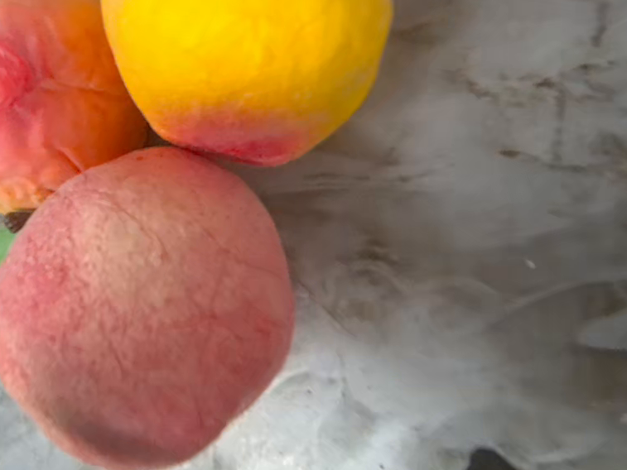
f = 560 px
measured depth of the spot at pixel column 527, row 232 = 16.3 centimetres.
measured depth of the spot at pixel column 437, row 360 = 16.9 centimetres.
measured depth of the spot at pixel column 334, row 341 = 17.2 centimetres.
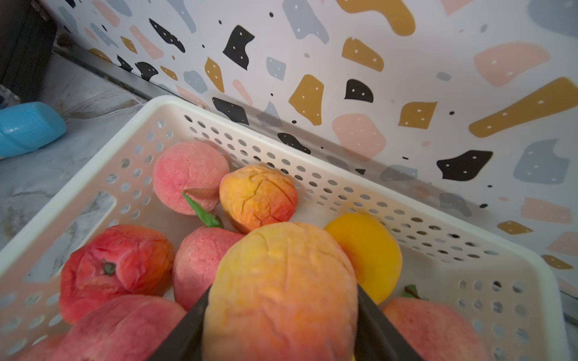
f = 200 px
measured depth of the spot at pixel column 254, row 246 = 7.5 centimetres.
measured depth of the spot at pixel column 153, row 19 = 22.0 centimetres.
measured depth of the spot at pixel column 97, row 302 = 13.3 centimetres.
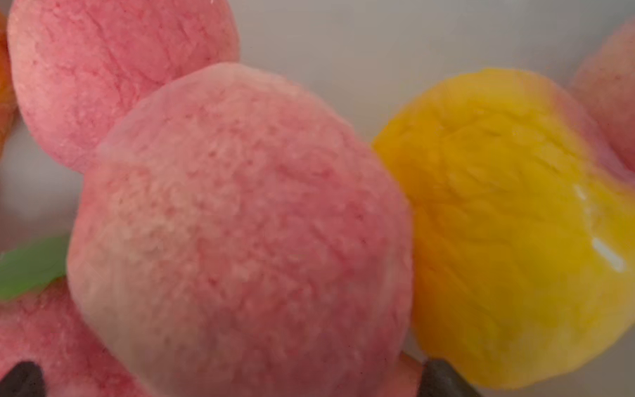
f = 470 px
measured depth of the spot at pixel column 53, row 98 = 10.4 centimetres.
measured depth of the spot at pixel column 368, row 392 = 9.0 centimetres.
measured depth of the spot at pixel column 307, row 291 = 7.8 centimetres.
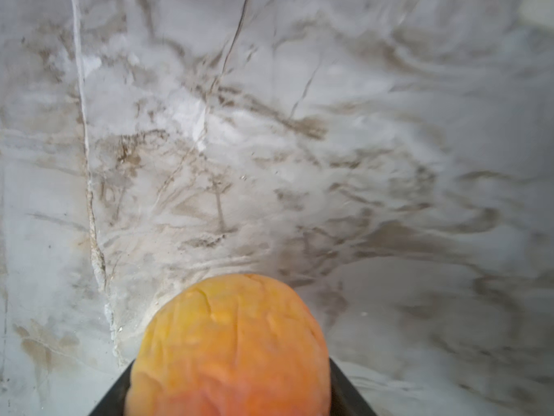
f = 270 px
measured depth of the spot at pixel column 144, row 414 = 6.2 centimetres.
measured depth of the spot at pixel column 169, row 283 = 17.1 centimetres.
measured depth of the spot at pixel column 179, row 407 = 6.1 centimetres.
